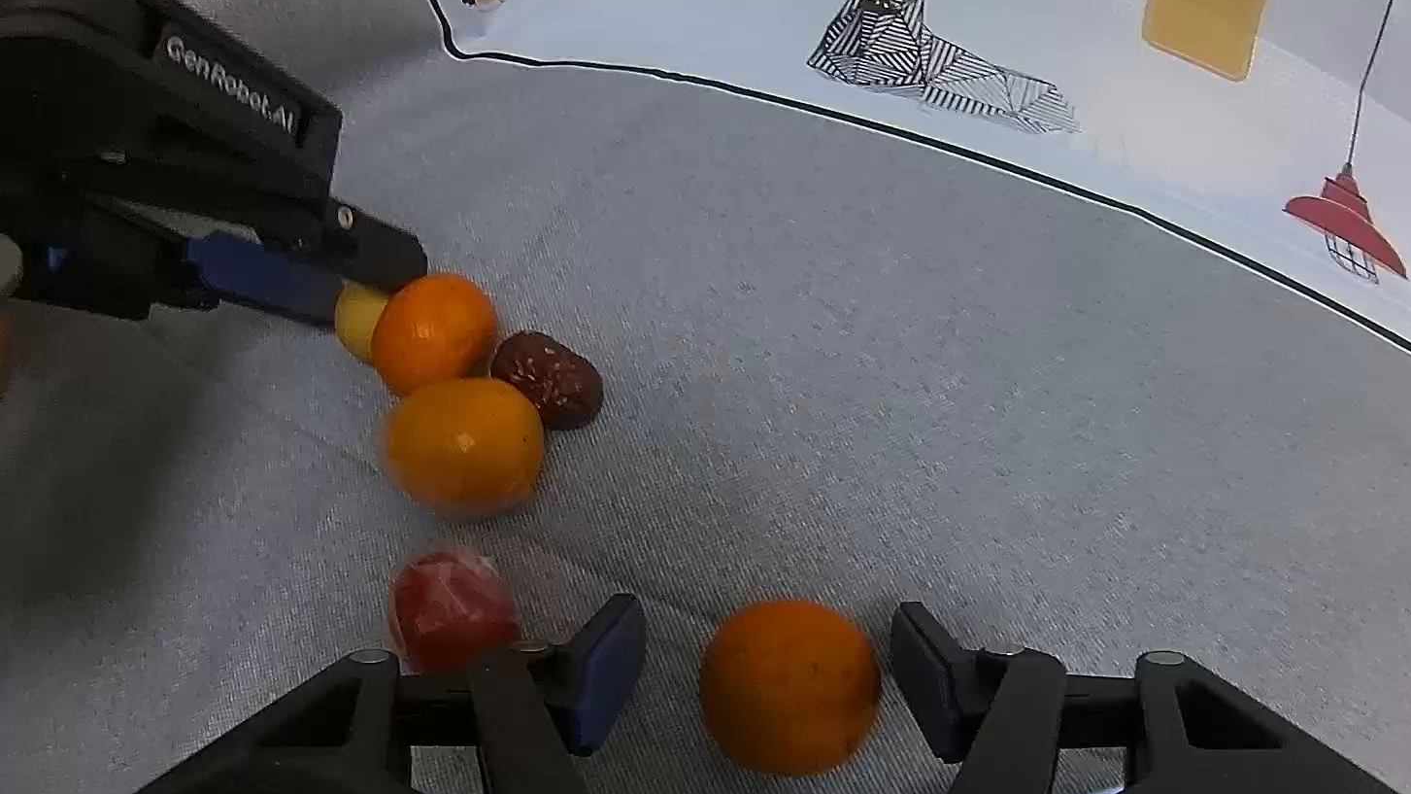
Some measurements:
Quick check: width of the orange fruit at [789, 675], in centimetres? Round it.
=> About 4 cm
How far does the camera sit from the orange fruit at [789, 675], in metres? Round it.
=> About 0.14 m
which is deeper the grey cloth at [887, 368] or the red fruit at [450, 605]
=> The grey cloth
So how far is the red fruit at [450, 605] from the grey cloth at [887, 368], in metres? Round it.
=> About 0.14 m
